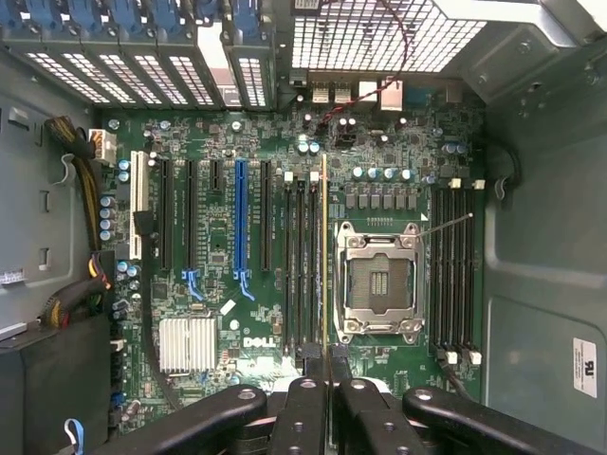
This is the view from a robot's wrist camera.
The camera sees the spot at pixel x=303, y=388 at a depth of 4 inches.
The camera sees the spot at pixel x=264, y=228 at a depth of 12 inches.
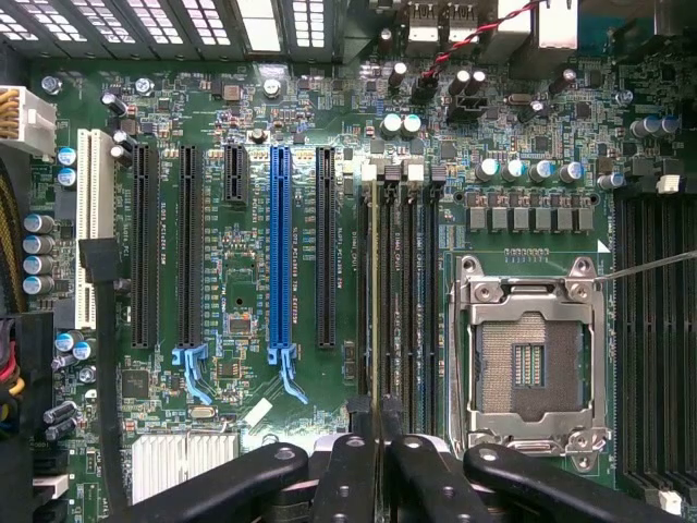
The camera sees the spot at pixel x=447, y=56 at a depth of 7 inches.
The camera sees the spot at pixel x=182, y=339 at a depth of 8 inches.
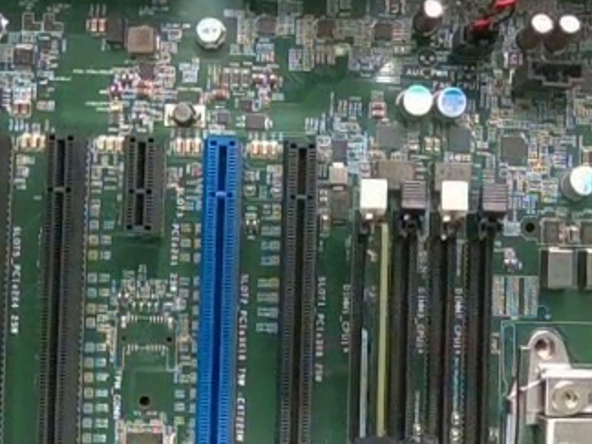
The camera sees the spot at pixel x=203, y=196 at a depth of 7 inches.
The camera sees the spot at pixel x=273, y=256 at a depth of 8 inches.
